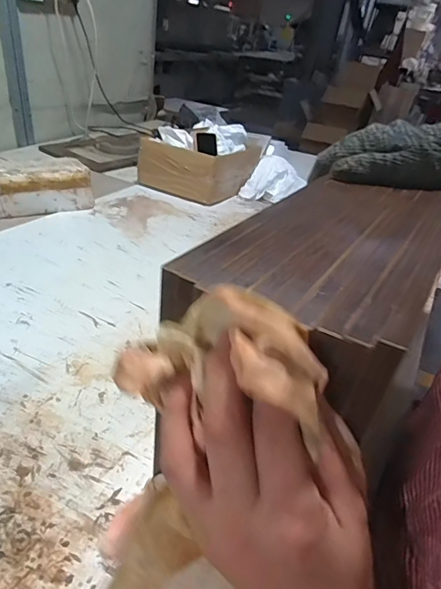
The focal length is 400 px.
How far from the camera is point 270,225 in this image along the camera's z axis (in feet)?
0.921

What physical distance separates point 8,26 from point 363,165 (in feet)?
4.672

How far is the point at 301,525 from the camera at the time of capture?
14.8cm

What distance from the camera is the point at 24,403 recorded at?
17.89 inches

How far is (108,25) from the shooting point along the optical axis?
172.8cm

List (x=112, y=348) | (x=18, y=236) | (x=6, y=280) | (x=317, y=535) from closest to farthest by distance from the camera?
1. (x=317, y=535)
2. (x=112, y=348)
3. (x=6, y=280)
4. (x=18, y=236)

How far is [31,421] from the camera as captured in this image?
0.434 meters

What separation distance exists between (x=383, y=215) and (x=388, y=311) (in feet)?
0.482

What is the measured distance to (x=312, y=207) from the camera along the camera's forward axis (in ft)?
1.043

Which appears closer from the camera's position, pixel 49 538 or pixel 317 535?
pixel 317 535

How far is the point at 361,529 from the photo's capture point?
0.548 ft

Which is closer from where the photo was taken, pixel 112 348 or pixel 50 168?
pixel 112 348

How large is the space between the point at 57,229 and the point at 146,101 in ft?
4.696

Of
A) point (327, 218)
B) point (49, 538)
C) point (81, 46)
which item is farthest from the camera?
point (81, 46)

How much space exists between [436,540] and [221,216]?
3.021 ft

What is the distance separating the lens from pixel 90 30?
1.601m

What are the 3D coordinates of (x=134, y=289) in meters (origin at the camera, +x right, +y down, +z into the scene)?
(-0.163, -0.003, 0.718)

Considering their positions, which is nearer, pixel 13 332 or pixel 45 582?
pixel 45 582

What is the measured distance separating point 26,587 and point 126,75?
2.028m

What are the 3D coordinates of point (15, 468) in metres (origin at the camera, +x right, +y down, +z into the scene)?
(-0.217, 0.184, 0.382)

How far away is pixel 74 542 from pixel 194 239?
710 millimetres

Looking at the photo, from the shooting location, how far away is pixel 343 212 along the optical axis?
314 millimetres

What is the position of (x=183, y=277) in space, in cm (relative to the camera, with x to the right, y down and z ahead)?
(-2.1, -0.7, 20.4)
